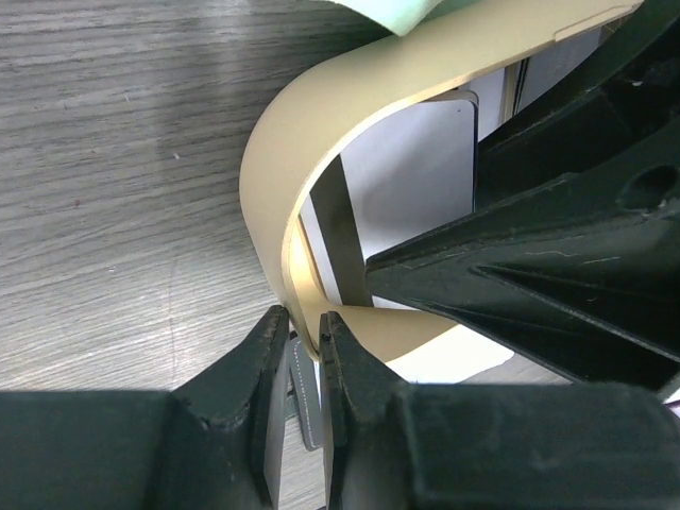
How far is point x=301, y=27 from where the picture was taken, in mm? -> 125
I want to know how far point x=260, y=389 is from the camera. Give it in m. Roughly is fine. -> 0.08
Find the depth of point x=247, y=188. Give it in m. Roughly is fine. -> 0.13
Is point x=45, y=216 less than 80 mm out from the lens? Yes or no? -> No.
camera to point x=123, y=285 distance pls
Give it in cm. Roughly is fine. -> 14
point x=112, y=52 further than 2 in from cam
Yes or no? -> Yes.
